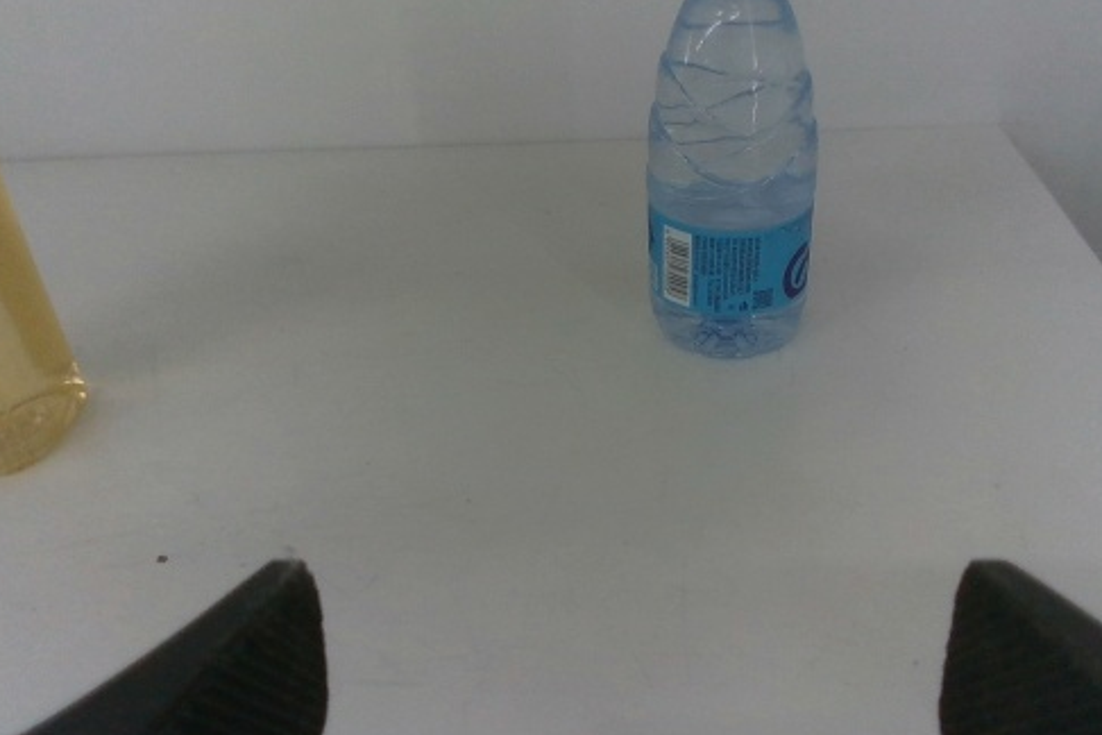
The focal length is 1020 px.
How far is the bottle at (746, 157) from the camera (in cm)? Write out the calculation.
Physical size: about 6.1 cm
Endpoints: (649, 157), (815, 157)
Size in pixels = 815 - 649 = 166 px
Distance = focal length * physical size / size in pixels = 1020 * 6.1 / 166 = 37.5 cm
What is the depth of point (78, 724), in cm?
8.1
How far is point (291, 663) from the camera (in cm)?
10.6
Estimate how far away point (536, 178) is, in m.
0.579
